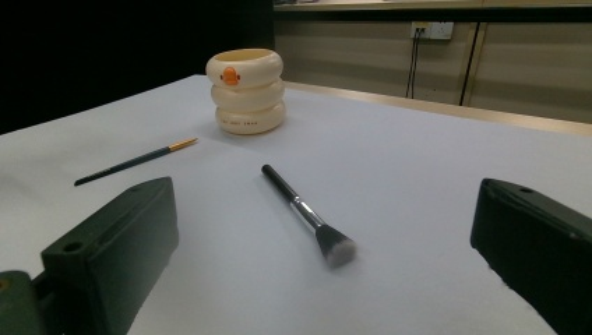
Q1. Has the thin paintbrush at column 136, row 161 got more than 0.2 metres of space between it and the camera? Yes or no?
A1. yes

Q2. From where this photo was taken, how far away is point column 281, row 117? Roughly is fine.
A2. 0.4 metres

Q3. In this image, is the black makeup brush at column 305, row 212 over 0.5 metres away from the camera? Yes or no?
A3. no

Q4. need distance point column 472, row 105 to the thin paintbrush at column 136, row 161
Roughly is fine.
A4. 1.5 metres

